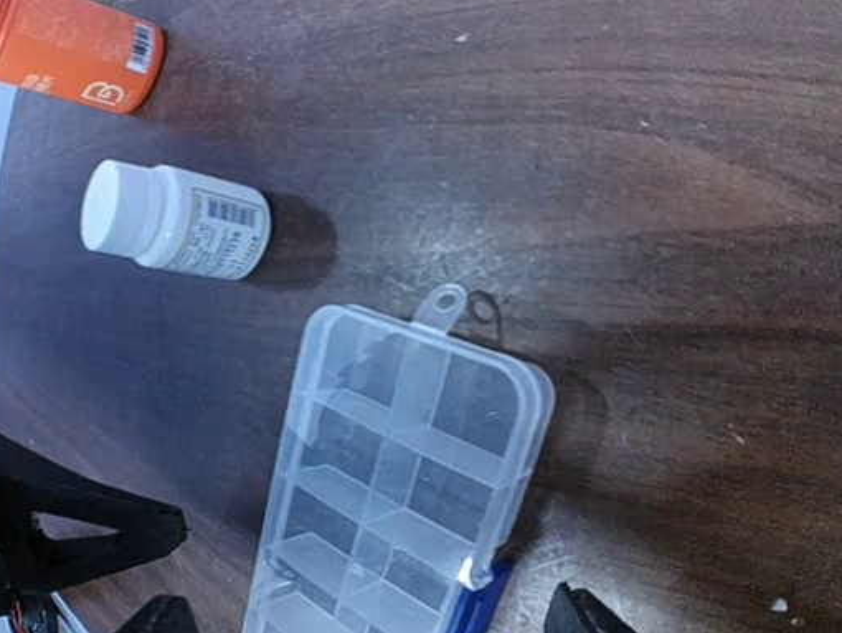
Scanning the photo from left to right, which object comes up first: the blue latch or the small white bottle at (x=172, y=218)?
[A] the blue latch
[B] the small white bottle
-> [B]
In a frame centered on the blue latch with image x pointing right, is the x coordinate of the small white bottle at (x=172, y=218) negative or positive?
[A] negative
[B] positive
-> [A]
Looking from the bottom of the picture upward, is the blue latch seen earlier than the small white bottle at (x=172, y=218)?
[A] no
[B] yes
-> [B]
